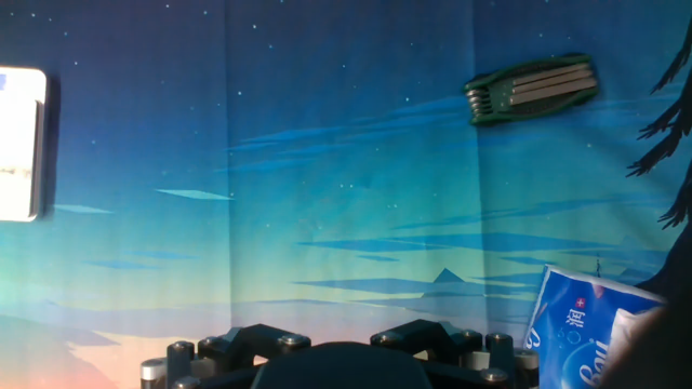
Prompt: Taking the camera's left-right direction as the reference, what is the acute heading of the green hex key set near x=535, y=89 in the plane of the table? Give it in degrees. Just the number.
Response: 12

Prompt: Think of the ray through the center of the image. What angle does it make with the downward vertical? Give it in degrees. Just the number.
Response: 0

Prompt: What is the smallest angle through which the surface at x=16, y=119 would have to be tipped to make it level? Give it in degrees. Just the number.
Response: 2

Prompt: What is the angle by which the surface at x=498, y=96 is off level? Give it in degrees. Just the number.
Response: 7

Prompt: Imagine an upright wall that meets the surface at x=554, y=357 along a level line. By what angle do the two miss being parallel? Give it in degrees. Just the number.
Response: 59

